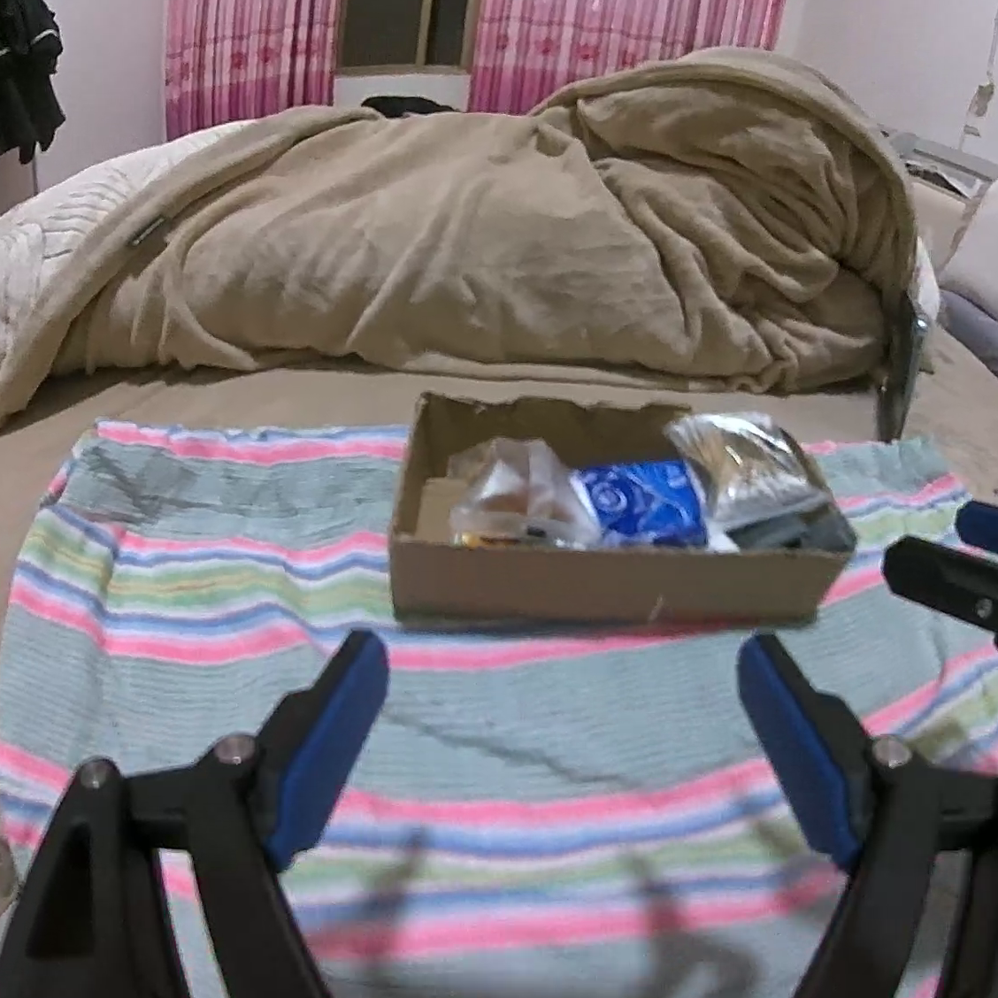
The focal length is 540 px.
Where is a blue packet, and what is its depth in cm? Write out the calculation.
Pixel: (642, 504)
Edge pixels: (592, 513), (701, 501)
Size in the image = √((701 − 592)² + (513 − 501)²) = 110 px
Physical size ≈ 6.0 cm
Distance from the camera = focal length × physical size / size in the image = 540 × 6.0 / 110 = 29.5 cm
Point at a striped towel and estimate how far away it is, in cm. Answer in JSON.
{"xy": [209, 602], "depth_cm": 26.9}
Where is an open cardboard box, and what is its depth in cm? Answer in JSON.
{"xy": [607, 584], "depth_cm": 27.2}
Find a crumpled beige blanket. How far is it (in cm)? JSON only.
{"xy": [474, 230], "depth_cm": 46.5}
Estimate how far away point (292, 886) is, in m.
0.148
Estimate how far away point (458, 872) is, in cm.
17.0
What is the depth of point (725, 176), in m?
0.496
